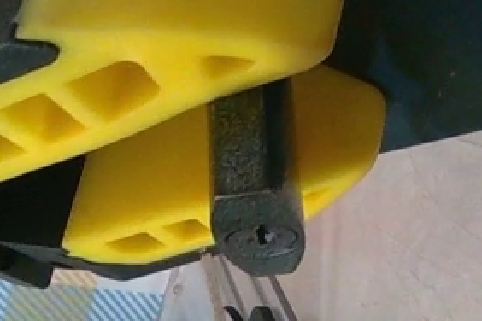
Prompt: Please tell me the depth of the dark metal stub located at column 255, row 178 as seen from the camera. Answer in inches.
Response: About 3.5 in.

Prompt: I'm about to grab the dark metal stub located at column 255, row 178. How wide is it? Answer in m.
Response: About 0.011 m.

